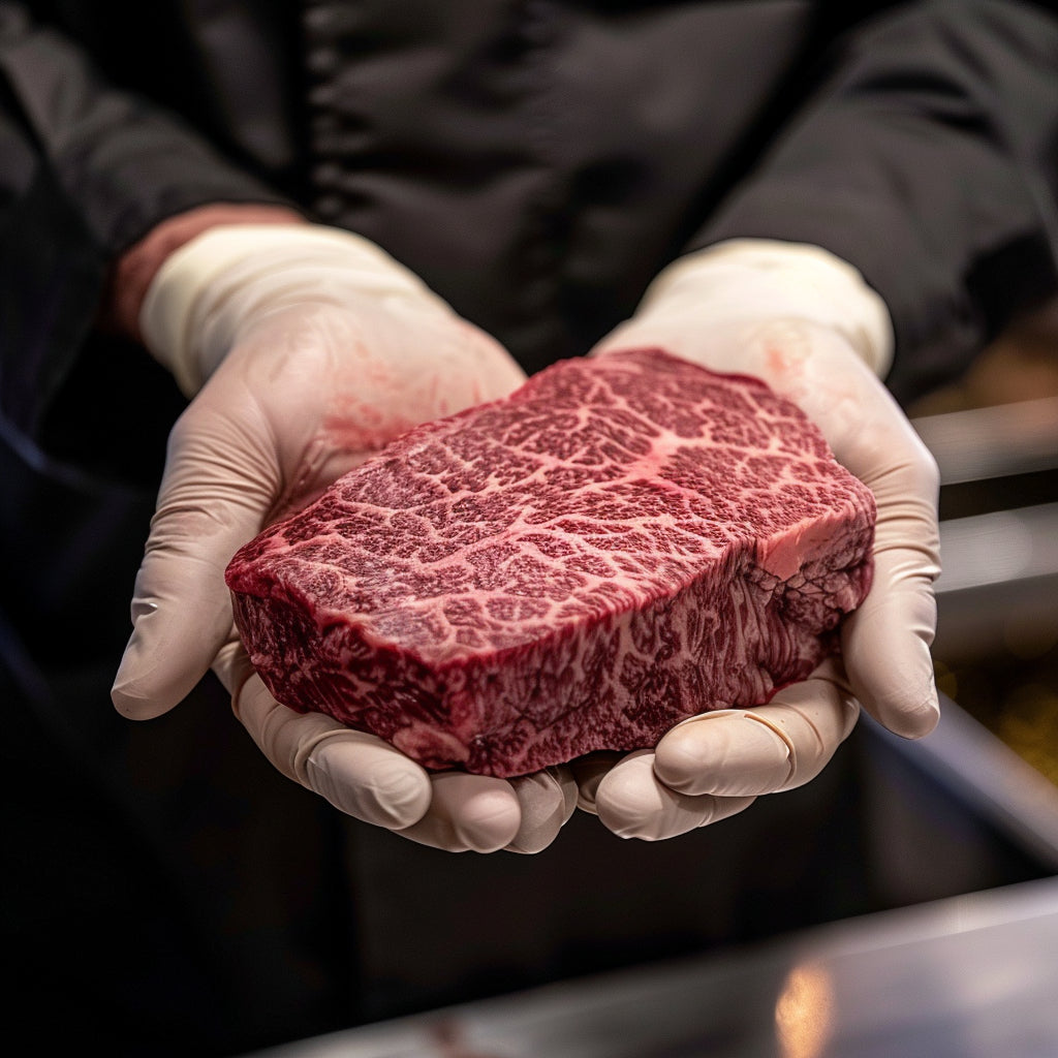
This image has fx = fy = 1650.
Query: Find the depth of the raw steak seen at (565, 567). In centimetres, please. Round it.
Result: 40 cm.
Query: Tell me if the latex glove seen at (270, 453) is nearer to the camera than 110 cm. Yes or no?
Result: Yes.
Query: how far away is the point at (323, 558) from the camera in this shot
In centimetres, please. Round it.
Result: Roughly 40 cm.
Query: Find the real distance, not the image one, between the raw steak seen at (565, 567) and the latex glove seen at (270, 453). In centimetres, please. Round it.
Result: Somewhere around 9 cm.
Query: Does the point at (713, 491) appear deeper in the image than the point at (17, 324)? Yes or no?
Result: No.
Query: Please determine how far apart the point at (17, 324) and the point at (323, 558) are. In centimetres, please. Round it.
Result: I'd say 19 cm.
